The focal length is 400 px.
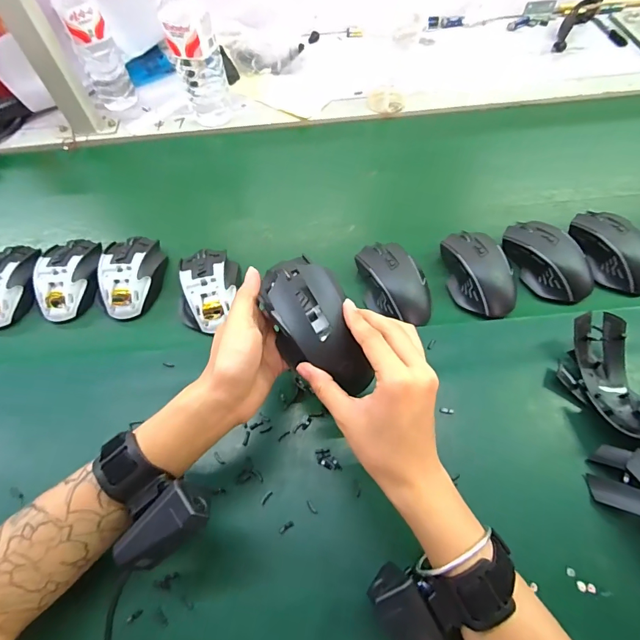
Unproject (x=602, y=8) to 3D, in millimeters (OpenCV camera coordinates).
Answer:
(555, -612, 786)

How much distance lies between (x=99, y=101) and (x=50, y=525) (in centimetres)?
69.2

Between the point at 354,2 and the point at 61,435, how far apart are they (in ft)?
2.874

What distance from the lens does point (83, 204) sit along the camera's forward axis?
72.5 cm

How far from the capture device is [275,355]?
1.174 feet

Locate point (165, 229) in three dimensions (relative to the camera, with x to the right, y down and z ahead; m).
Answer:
(-0.318, -0.187, 0.826)

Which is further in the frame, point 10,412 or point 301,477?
point 10,412

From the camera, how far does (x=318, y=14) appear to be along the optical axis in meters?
0.784

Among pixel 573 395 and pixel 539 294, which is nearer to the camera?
pixel 573 395

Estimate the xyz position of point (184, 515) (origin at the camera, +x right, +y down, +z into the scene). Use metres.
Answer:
(-0.092, 0.133, 0.272)

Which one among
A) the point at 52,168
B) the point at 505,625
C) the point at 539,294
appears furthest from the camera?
the point at 52,168

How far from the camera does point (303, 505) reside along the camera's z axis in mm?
357

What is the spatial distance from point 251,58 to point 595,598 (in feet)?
2.784

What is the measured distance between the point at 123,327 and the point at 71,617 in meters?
0.281

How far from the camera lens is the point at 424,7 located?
0.766 metres

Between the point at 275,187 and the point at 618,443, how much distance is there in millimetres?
695

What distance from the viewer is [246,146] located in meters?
0.777

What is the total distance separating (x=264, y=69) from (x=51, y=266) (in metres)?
0.507

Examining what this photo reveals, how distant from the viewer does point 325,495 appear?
14.21 inches

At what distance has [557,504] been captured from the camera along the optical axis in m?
0.349

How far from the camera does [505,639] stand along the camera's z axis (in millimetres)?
256

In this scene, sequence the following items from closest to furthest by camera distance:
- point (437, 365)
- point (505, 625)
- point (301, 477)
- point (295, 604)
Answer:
point (505, 625) < point (295, 604) < point (301, 477) < point (437, 365)

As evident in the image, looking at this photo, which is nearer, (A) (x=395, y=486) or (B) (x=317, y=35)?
(A) (x=395, y=486)
